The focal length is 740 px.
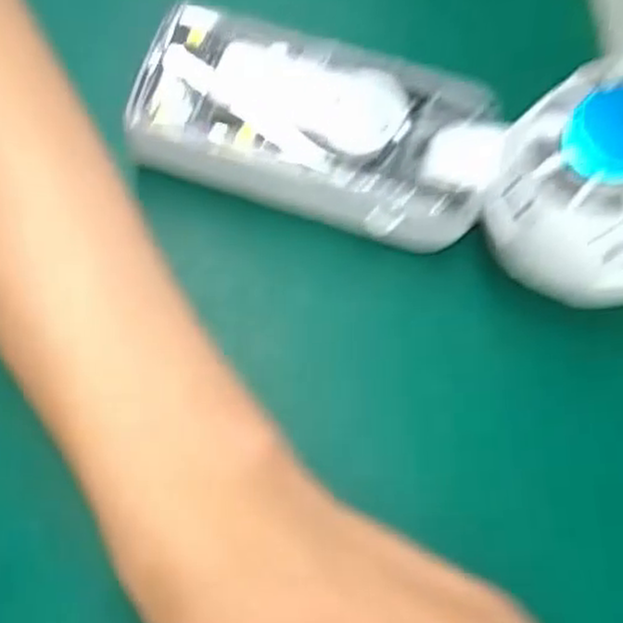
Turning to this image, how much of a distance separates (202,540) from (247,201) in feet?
0.386

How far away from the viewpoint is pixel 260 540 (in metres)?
0.176

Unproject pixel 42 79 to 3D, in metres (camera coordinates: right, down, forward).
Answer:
(-0.078, -0.066, 0.210)

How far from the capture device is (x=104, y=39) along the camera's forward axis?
31.9 cm

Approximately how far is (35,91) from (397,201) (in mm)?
109

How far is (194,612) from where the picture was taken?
171mm

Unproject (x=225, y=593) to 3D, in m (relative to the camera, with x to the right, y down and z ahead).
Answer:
(-0.021, 0.068, 0.169)

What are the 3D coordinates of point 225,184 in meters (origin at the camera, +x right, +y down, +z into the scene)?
(-0.029, -0.040, 0.241)

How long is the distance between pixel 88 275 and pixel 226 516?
0.242ft

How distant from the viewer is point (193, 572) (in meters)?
0.172

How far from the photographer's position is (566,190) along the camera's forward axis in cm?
20.6

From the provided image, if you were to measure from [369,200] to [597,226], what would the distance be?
0.207 feet

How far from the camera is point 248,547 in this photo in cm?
17.4

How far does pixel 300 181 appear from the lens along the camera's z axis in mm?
230

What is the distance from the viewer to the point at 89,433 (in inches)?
7.09

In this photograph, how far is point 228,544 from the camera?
17.4 centimetres
